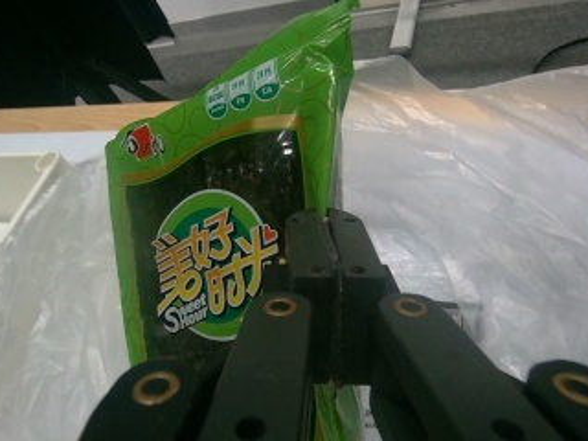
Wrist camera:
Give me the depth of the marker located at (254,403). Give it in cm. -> no marker in this image
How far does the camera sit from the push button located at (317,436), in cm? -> push button not visible
